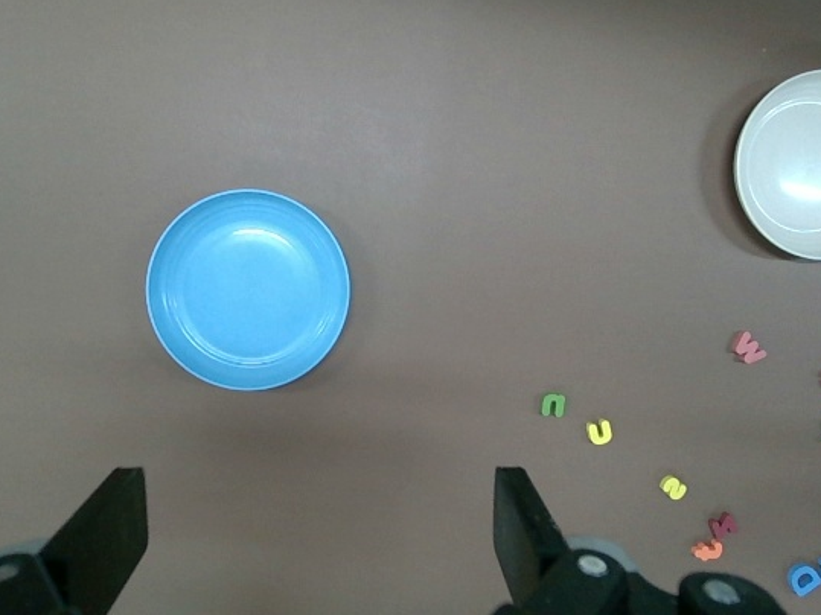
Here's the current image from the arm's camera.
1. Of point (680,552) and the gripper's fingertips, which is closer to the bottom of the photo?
point (680,552)
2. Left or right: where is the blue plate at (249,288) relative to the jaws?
left
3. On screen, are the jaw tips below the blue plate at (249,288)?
yes
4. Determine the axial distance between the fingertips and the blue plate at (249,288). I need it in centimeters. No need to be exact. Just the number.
43
